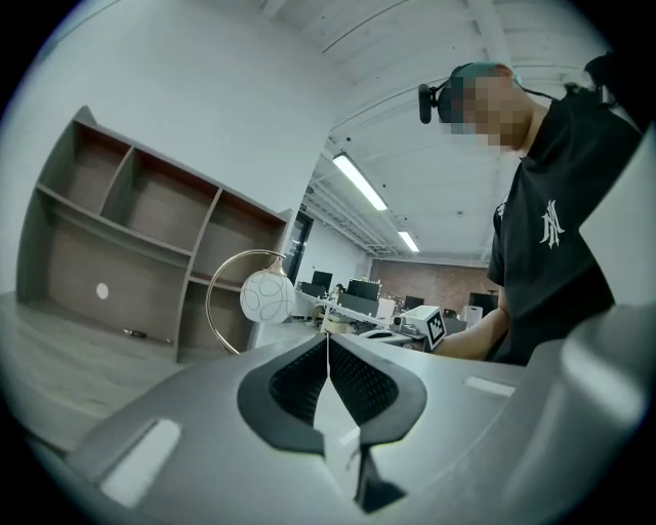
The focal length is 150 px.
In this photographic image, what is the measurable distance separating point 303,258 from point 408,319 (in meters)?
3.970

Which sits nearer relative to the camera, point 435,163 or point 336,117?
point 336,117

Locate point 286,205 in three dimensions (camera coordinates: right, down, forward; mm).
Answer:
(-192, -246, 678)

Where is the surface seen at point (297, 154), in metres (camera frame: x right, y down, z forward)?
(-0.155, -0.532, 0.691)

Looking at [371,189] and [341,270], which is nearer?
[371,189]

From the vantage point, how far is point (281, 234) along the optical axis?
54.5cm

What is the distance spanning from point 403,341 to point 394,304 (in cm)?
219.9

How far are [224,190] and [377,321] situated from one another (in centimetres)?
235.0

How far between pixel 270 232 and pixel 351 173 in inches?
61.75

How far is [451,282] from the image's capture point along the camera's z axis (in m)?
3.974

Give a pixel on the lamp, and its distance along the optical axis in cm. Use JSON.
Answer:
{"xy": [267, 297], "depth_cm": 30.2}

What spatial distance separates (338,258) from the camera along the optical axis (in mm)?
4971

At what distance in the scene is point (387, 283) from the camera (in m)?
5.341

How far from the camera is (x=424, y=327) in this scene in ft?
0.828

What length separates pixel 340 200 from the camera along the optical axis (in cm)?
313.8

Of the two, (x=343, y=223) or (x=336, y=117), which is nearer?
(x=336, y=117)

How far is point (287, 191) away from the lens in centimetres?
67.4

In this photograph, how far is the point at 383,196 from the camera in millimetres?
2747
